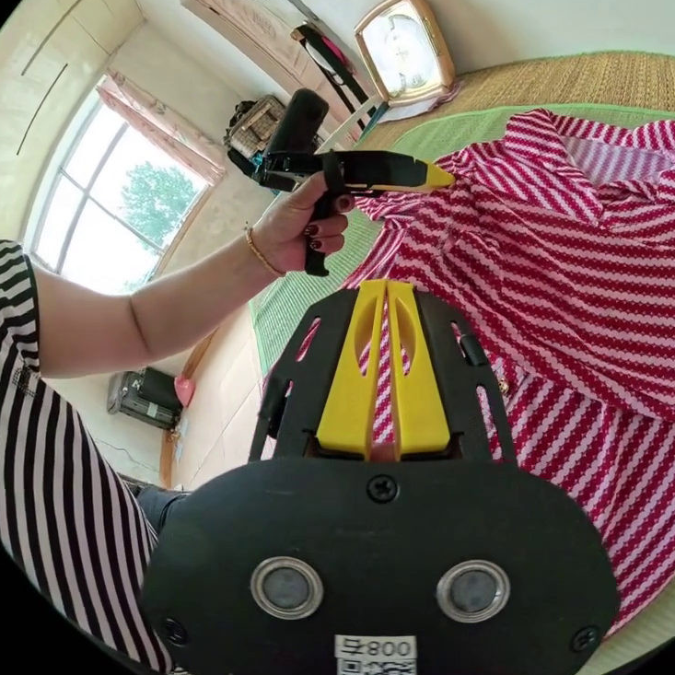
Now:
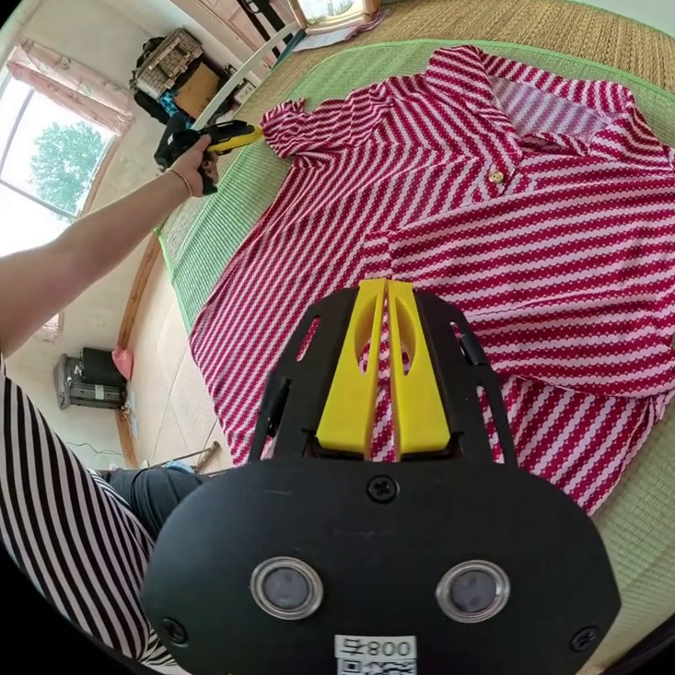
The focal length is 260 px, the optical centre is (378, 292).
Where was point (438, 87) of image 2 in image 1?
[516, 151]
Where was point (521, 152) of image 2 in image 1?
[601, 205]
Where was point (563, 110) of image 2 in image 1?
[633, 160]
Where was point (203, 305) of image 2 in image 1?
[282, 347]
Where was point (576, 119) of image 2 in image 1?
[646, 166]
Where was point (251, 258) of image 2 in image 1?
hidden
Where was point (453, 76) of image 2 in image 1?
[529, 139]
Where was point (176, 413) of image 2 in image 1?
[227, 450]
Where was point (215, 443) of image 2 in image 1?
hidden
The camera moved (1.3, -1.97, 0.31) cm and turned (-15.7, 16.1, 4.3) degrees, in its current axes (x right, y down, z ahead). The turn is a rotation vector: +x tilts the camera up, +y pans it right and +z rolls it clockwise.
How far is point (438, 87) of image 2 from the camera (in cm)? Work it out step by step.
Same point in image 1: (516, 151)
Lens distortion: too large to triangulate
Estimated depth: about 25.0 cm
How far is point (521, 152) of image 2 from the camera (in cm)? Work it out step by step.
Same point in image 1: (601, 205)
Lens distortion: too large to triangulate
Estimated depth: about 19.3 cm
